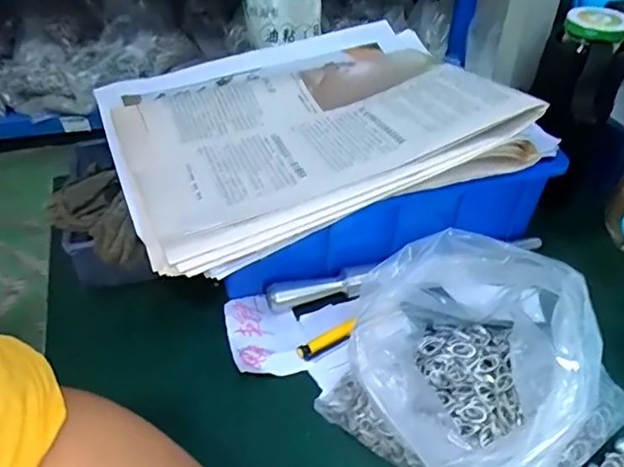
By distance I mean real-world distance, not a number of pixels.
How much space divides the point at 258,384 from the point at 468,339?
0.146 metres

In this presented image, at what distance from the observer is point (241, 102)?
45.5 cm

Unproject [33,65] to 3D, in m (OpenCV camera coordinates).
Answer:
(-1.030, -0.623, 2.023)

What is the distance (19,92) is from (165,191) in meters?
2.229

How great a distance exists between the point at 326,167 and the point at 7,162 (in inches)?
88.99

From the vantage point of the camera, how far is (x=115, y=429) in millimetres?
277

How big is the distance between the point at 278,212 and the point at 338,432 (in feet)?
0.478

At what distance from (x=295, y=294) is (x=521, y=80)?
0.950ft

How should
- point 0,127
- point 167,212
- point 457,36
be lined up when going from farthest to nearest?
point 0,127, point 457,36, point 167,212

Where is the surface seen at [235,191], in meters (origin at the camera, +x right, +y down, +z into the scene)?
(-0.051, -0.028, 0.364)

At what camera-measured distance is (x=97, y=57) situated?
6.557ft

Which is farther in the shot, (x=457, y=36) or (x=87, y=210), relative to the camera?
(x=457, y=36)

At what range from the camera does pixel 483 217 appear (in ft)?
1.464

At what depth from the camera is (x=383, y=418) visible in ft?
1.111

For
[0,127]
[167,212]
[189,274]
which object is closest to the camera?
[189,274]

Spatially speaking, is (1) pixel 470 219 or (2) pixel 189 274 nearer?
(2) pixel 189 274

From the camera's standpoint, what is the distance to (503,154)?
38.3 cm

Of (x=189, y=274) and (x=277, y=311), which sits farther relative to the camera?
(x=277, y=311)

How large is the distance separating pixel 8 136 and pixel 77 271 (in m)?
2.171

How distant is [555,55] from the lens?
1.488ft

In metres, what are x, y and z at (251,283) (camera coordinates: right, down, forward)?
(-0.047, 0.039, 0.427)

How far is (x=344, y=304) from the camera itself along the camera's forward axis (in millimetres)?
421

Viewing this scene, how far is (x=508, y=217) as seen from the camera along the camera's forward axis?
0.454m
